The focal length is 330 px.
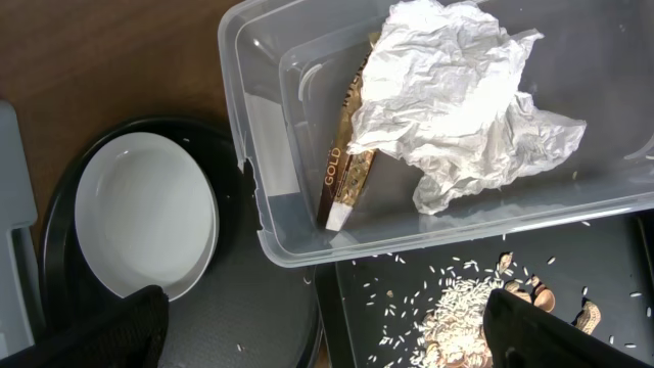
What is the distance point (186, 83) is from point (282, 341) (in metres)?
0.295

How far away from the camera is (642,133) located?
0.255 meters

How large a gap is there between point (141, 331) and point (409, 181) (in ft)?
0.830

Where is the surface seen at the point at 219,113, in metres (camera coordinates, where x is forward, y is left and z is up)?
(0.356, 0.113, 0.074)

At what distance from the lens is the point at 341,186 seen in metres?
0.282

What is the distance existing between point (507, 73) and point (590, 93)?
0.082m

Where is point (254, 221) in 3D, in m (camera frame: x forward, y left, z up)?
(0.342, 0.071, -0.040)

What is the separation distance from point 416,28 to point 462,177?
124 mm

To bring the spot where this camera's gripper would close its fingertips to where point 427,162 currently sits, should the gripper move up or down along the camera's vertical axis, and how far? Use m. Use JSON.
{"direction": "up", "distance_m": 0.052}

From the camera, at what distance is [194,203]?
359mm

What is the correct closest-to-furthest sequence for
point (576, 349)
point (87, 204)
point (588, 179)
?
point (576, 349)
point (588, 179)
point (87, 204)

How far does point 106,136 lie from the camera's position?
369mm

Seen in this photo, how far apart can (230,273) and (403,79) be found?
0.844 ft

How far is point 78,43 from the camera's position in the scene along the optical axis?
407 mm

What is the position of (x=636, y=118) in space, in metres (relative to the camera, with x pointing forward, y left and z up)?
(0.256, -0.243, 0.050)

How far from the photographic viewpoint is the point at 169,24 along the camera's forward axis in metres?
0.372

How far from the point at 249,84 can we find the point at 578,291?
0.309 meters

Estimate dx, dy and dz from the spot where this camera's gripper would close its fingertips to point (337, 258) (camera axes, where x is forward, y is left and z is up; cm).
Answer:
(11.8, -0.9, -1.3)

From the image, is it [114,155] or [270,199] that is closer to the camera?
[270,199]

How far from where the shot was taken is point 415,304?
301 mm

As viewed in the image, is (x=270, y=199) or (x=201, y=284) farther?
(x=201, y=284)

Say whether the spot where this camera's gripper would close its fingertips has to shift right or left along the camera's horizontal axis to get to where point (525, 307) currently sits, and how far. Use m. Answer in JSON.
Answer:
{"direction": "right", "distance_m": 0.049}

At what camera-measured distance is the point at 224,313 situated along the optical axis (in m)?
0.354

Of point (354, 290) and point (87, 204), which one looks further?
point (87, 204)

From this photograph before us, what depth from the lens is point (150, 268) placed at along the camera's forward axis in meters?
0.376

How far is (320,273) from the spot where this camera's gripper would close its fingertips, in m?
0.235

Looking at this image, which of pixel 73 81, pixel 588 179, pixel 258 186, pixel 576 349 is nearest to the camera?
pixel 576 349
